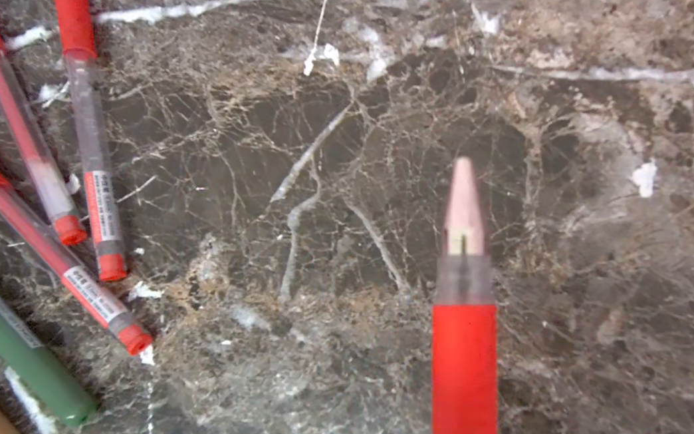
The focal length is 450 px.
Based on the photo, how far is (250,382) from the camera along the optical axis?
173mm

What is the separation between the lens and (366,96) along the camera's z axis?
0.17 m

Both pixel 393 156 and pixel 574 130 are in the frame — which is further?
pixel 393 156

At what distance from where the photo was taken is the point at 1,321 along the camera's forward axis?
20.1 cm

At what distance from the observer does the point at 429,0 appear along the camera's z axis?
167mm

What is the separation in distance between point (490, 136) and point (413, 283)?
0.06 metres

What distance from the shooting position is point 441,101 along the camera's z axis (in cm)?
16.1

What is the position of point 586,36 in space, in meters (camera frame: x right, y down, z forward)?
(0.085, -0.060, 0.145)

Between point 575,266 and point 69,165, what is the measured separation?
201 mm

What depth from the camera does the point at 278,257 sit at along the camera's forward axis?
17.5 cm

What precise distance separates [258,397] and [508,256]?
101 millimetres

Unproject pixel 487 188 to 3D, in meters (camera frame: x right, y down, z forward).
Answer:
(0.050, -0.010, 0.151)

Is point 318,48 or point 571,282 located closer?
point 571,282

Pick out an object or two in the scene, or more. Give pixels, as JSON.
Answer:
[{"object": "red rubber grip", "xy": [464, 406]}]

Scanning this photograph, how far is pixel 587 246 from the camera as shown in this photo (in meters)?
0.14

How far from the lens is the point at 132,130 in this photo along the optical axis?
8.03 inches

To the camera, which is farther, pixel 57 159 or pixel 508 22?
pixel 57 159

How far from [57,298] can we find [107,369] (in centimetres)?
3.4
